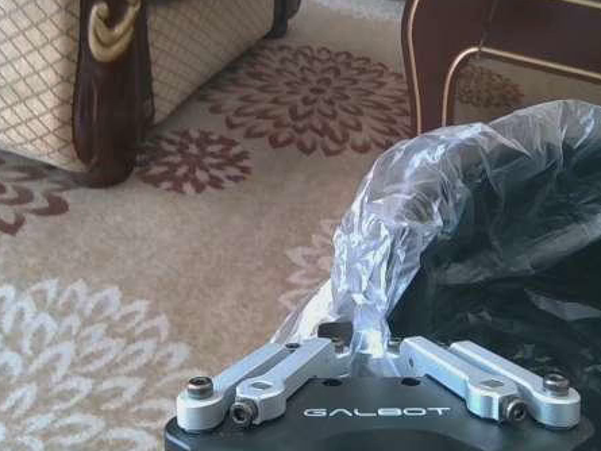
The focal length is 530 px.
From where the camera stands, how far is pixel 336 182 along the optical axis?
3.291ft

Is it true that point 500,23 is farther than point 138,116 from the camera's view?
No

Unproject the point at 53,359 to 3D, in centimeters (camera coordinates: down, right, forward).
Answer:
(16.0, -29.4, 65.3)

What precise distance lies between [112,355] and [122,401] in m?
0.07

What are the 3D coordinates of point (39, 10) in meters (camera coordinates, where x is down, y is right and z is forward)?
(-0.288, -0.347, 0.718)

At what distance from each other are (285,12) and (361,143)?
579 mm

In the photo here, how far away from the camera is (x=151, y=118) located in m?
0.98

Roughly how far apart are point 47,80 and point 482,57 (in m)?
0.62

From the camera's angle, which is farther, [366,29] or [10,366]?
[366,29]

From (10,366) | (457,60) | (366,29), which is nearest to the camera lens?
(10,366)

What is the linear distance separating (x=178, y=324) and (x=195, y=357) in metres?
0.06

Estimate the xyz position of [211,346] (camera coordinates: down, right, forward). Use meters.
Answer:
(0.154, -0.113, 0.690)

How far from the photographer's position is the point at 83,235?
82.2 cm

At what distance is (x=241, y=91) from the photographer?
125.3 cm

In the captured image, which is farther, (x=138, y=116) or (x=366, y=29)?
(x=366, y=29)

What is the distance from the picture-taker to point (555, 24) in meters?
0.70

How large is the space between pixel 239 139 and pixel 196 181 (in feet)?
0.56

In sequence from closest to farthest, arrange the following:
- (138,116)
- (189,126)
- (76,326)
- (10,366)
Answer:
(10,366)
(76,326)
(138,116)
(189,126)

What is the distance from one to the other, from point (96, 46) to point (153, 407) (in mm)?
491

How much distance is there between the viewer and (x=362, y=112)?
123.7 cm

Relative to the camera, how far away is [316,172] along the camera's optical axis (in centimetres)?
102.5

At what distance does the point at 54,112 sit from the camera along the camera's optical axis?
0.77 meters

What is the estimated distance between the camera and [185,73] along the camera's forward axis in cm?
104.9
